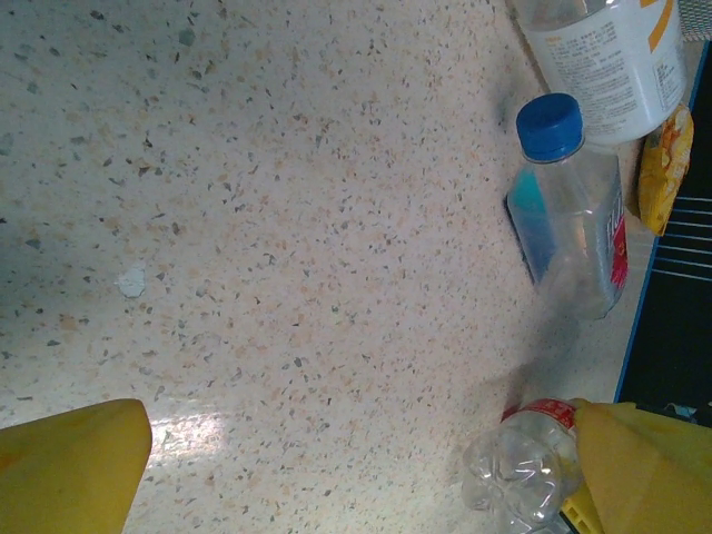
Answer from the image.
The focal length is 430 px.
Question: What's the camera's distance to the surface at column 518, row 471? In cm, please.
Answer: 27.3cm.

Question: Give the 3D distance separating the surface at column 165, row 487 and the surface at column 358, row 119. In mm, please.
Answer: 149mm.

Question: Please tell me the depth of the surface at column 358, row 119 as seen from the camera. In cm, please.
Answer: 17.1cm.

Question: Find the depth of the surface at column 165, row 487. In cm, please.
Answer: 14.3cm.

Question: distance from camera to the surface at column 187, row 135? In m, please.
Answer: 0.126m.

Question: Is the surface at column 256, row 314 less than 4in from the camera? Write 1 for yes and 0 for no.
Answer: 0

